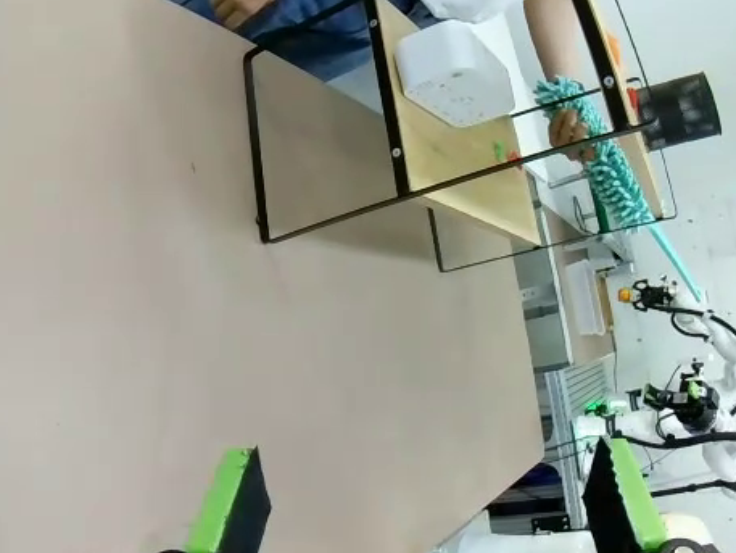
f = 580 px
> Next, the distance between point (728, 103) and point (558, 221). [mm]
1916 millimeters
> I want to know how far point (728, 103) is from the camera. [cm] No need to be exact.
303 centimeters
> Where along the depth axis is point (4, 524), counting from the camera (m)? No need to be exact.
0.27 meters
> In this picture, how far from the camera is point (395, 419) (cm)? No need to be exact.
68 centimeters
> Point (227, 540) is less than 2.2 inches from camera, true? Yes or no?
no
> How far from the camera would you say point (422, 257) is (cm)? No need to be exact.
84 centimeters
